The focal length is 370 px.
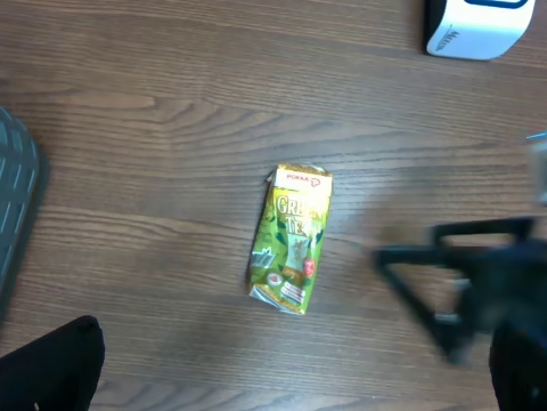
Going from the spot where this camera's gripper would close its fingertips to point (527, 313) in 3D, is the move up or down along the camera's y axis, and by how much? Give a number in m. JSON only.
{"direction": "down", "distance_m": 0.019}

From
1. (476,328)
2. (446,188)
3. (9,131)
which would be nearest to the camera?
(476,328)

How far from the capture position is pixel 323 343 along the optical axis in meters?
0.38

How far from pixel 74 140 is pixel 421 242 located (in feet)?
1.22

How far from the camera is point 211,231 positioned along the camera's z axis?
379 millimetres

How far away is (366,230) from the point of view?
0.39 meters

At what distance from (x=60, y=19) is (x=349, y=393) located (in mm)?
486

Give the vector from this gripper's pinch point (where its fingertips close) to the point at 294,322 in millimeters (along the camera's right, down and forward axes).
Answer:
(18, 85, 280)

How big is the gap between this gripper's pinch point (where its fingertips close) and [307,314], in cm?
29.4

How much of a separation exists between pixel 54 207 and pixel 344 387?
1.125 ft

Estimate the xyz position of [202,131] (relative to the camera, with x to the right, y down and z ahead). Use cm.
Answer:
(-7.3, -7.6, 38.8)

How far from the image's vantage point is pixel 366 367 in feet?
1.23

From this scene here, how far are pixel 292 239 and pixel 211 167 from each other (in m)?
0.12

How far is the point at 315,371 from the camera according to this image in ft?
1.22

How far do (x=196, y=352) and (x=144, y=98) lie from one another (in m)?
0.26

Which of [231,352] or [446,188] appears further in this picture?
[446,188]

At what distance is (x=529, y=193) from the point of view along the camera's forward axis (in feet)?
1.31

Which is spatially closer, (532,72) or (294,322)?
(294,322)

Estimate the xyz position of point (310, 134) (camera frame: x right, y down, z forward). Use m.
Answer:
(0.040, -0.076, 0.393)

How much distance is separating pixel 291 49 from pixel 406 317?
0.31 m

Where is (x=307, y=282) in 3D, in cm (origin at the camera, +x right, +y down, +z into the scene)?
(3.0, 6.8, 32.7)

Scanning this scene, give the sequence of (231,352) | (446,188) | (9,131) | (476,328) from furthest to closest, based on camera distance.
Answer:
(446,188), (231,352), (9,131), (476,328)

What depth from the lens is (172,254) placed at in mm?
376

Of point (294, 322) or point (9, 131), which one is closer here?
point (9, 131)

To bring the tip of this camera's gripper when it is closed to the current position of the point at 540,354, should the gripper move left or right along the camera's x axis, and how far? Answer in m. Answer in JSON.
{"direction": "right", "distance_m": 0.050}

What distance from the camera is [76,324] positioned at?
0.290ft

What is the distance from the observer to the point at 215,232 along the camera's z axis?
37.9 cm
